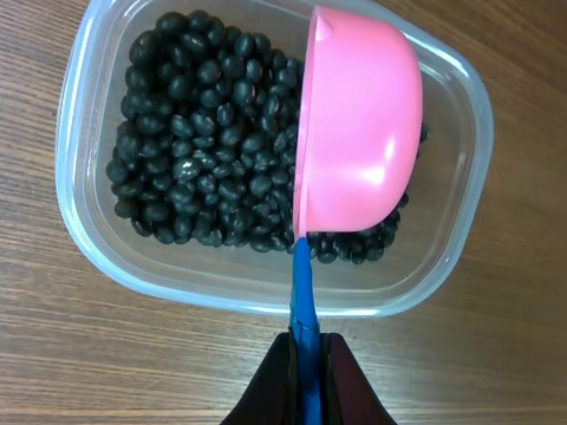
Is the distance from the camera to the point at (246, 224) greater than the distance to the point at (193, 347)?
No
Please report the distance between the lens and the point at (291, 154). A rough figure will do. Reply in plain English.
In camera coordinates, the point at (291, 154) has a depth of 180 millimetres.
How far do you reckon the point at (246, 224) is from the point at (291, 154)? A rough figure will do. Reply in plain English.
The vector from the point at (246, 224) to the point at (291, 154) has a length of 39 millimetres.
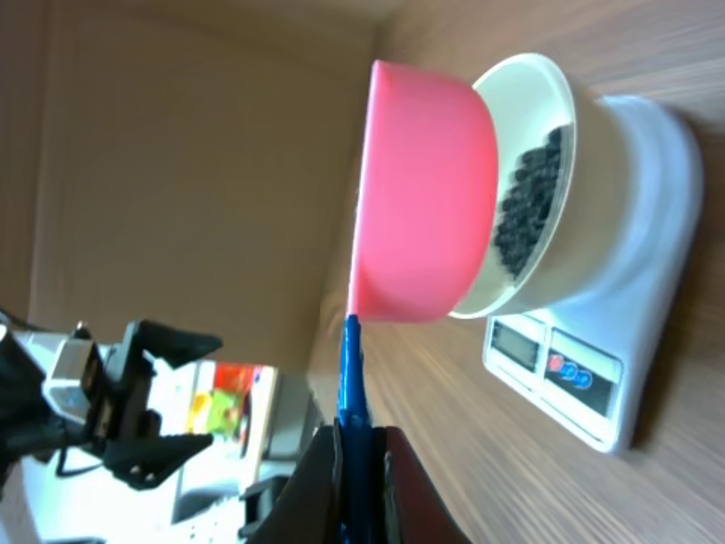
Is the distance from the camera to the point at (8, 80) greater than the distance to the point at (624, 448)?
Yes
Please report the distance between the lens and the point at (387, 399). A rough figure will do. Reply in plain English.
In camera coordinates, the point at (387, 399) has a depth of 669 millimetres.
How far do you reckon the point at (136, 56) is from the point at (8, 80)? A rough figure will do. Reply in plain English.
The vector from the point at (136, 56) to the point at (8, 80) has a length of 229 millimetres.
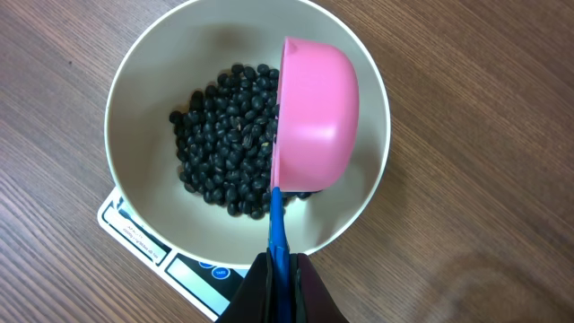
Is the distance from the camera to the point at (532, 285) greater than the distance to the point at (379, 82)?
Yes
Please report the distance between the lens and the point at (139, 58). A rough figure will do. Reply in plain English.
In camera coordinates, the point at (139, 58) has a depth of 179 millimetres.
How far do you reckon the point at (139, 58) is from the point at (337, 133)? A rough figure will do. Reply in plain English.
The vector from the point at (139, 58) to the point at (337, 133) has a length of 140 millimetres.
